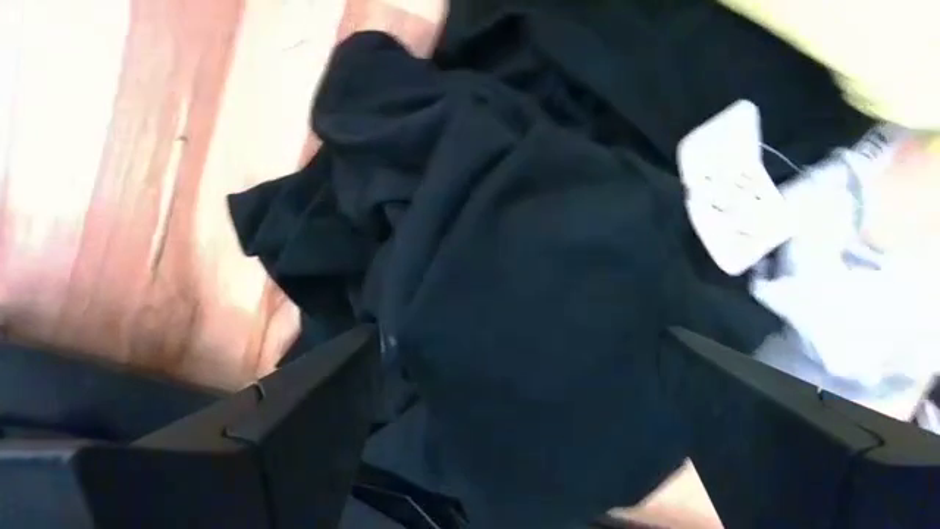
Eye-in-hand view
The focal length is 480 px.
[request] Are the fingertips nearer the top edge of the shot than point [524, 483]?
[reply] Yes
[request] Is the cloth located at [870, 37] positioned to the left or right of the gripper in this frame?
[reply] Right
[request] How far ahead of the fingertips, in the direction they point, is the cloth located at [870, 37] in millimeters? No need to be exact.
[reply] ~93 mm
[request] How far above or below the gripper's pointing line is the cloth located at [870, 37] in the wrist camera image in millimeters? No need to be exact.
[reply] Up: 76 mm
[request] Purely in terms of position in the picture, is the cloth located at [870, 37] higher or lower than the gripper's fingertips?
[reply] Higher
